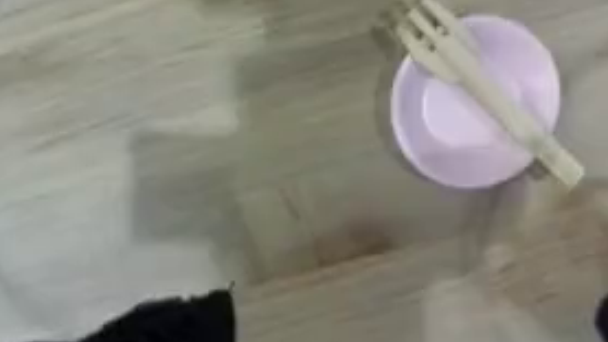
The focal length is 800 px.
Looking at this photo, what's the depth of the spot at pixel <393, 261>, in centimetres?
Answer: 40.5 centimetres
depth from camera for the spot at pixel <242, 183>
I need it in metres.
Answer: 0.392 metres
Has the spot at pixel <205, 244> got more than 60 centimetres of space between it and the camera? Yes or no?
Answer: No
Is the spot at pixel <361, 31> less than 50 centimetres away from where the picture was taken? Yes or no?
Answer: Yes
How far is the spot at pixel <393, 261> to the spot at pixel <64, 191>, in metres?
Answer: 0.167 metres
